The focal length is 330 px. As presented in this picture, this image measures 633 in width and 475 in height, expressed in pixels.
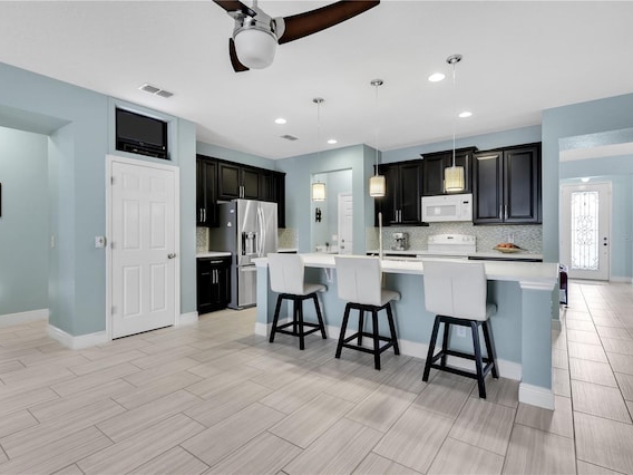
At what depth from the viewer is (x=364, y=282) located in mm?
2862

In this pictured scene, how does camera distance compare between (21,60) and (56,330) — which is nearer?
(21,60)

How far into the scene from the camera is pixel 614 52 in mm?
2871

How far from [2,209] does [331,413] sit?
4946 millimetres

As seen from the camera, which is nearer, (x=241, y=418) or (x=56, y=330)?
(x=241, y=418)

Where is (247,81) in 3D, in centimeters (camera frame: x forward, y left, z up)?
(332, 69, 155)

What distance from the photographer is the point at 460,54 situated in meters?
2.85

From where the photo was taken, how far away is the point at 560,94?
3.70 metres

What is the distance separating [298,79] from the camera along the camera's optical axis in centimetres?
329

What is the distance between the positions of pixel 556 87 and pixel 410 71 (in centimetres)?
165

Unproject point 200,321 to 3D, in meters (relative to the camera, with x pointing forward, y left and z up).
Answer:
(4.55, 1.60, -1.15)

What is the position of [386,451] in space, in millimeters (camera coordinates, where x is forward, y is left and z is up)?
(1835, -379, -1164)

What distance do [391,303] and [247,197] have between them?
362cm

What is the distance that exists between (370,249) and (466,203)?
1.69 meters

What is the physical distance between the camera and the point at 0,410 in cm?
223

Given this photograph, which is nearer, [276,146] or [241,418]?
[241,418]

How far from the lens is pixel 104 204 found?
11.9 ft

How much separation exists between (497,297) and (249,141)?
4.31 meters

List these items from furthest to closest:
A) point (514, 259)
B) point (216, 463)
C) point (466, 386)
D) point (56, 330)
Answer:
point (514, 259), point (56, 330), point (466, 386), point (216, 463)

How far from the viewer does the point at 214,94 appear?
361 centimetres

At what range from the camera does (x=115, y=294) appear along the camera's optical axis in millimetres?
3713

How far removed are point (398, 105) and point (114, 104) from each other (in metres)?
3.25

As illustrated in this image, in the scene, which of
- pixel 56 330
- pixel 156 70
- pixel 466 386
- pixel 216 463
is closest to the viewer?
pixel 216 463
